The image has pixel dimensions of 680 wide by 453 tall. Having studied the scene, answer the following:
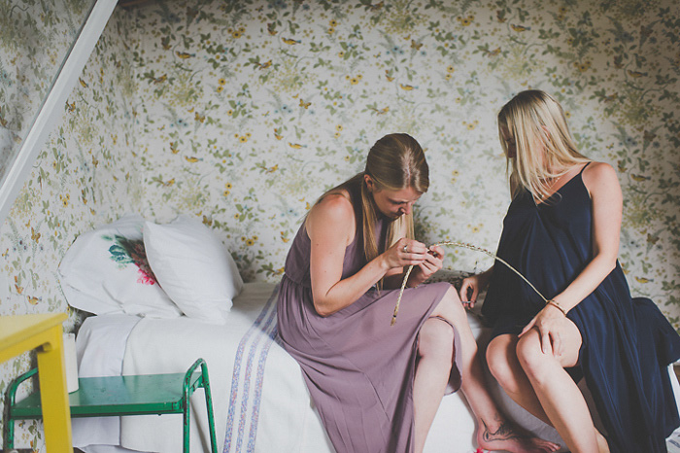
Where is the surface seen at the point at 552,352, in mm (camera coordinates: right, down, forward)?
(585, 347, 1435)

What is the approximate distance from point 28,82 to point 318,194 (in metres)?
1.43

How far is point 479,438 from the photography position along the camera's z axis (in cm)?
157

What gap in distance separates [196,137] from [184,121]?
10cm

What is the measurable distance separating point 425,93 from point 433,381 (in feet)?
4.75

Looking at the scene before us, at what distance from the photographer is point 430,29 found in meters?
2.47

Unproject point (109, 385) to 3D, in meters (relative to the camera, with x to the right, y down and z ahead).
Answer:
(-0.70, 0.48, 1.57)

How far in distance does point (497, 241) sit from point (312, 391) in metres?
1.36

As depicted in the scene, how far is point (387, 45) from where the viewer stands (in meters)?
2.48

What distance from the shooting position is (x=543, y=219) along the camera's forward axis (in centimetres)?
169

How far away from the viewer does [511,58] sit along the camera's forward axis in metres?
2.46

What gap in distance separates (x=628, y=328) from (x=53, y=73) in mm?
1727

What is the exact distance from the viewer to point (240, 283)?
2.30 metres

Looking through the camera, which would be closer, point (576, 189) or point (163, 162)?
point (576, 189)

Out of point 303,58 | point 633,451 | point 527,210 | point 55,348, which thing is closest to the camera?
point 55,348

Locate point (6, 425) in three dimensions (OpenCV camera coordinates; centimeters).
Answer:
(-95, 57, 148)

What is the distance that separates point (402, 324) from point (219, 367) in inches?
23.1

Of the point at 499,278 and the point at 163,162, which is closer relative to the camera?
the point at 499,278

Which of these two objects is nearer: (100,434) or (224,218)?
(100,434)

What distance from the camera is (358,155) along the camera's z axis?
2.52 m

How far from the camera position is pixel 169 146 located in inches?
101

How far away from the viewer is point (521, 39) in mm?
2459

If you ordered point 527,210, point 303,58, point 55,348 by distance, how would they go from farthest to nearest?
point 303,58 → point 527,210 → point 55,348
